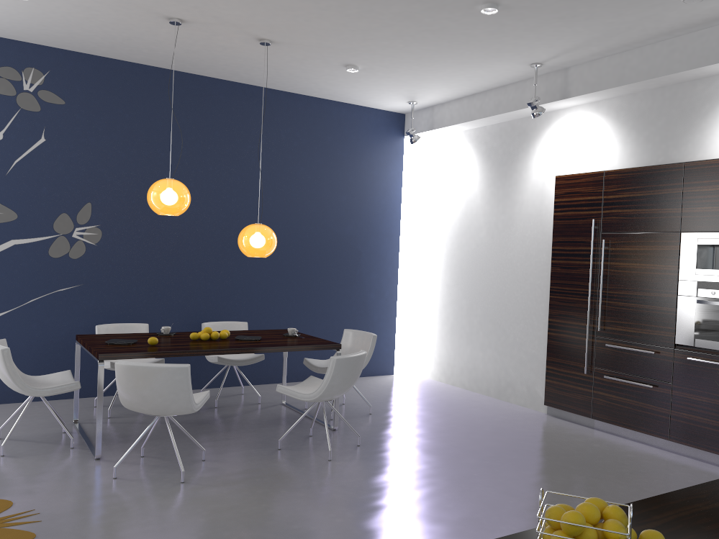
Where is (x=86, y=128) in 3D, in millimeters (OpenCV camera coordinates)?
(-2762, -1428, 6472)

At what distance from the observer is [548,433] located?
5948 millimetres

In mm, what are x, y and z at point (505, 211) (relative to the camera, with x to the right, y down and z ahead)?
(1675, -660, 7317)

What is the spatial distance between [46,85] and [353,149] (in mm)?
3528

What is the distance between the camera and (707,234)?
207 inches

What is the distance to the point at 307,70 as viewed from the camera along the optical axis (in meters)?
6.69

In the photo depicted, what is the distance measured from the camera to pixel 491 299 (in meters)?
7.48

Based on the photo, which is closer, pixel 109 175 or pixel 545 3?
pixel 545 3

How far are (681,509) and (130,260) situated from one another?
595 centimetres

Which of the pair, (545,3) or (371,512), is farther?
(545,3)

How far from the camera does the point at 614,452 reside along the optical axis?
5.43 m

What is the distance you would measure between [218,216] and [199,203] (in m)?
0.27

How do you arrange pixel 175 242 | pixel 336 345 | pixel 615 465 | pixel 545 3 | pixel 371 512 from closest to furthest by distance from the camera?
pixel 371 512 → pixel 545 3 → pixel 615 465 → pixel 336 345 → pixel 175 242

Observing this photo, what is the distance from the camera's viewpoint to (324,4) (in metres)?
4.92

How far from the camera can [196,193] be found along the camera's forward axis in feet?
23.3

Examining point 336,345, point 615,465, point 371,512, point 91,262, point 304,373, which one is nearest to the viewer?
point 371,512

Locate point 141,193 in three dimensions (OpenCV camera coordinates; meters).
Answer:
(-2.31, -0.81, 6.78)

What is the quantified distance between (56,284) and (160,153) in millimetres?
1727

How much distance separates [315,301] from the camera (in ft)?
26.0

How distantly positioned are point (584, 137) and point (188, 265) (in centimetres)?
439

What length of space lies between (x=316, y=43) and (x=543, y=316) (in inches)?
142

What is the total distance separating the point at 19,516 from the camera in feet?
12.0
